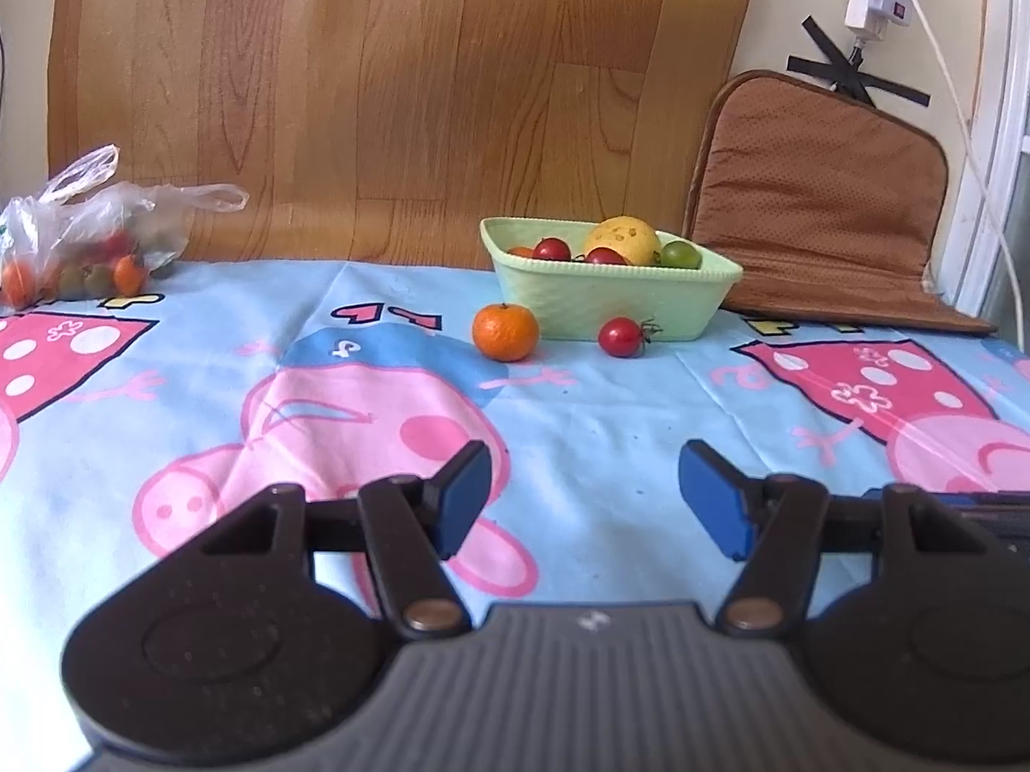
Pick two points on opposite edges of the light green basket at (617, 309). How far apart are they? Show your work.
Actual size ≈ 15.3 cm
Opposite edges: (497, 275), (728, 291)
Size in the image = √((728 − 497)² + (291 − 275)²) = 232 px
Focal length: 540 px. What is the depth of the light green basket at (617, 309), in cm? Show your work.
Distance = focal length × actual size / size in the image = 540 × 15.3 / 232 = 35.6 cm
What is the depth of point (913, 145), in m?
0.570
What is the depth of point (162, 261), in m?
0.333
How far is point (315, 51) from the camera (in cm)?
40.3
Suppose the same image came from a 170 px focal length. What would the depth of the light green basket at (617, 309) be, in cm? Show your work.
Distance = focal length × actual size / size in the image = 170 × 15.3 / 232 = 11.2 cm
